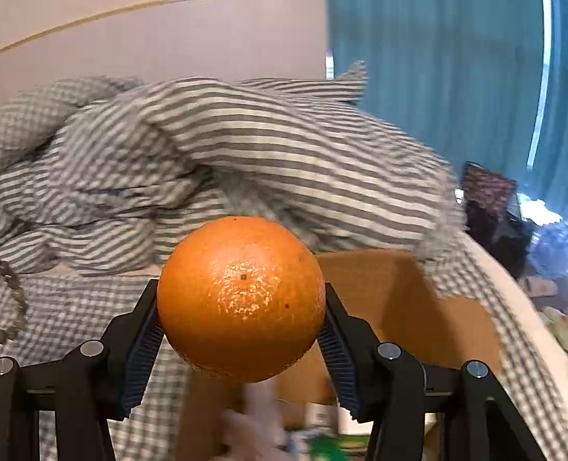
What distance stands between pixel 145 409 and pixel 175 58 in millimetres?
1250

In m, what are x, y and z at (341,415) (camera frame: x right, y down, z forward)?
(0.061, 0.180, 0.272)

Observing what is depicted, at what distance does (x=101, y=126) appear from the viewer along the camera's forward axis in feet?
1.407

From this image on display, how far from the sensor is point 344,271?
38.4 centimetres

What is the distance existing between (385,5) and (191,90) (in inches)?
49.58

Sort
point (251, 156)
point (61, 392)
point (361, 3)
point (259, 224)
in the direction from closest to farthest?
point (61, 392), point (259, 224), point (251, 156), point (361, 3)

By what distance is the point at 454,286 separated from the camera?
19.25 inches

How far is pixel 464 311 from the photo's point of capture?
0.899 ft

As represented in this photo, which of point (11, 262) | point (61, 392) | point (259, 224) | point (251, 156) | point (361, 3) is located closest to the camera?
point (61, 392)

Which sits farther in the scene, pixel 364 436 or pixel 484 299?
pixel 484 299

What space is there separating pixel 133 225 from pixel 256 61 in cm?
95.7

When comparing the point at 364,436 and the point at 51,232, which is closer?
the point at 364,436

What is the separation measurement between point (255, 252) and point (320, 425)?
1.075 feet

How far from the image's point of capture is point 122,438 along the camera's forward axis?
1.007ft

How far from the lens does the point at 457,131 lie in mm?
1582

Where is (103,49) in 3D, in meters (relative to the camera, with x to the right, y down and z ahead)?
(-0.744, -0.760, 1.032)

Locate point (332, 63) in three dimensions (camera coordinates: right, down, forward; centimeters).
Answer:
(23.5, -72.6, 126.4)

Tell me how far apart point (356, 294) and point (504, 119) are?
6.197 feet

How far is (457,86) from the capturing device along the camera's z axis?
4.660 ft

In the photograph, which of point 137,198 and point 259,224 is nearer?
point 259,224

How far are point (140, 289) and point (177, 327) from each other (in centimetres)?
50.8

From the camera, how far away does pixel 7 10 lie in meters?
0.774

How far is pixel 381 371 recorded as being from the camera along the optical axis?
0.238 feet
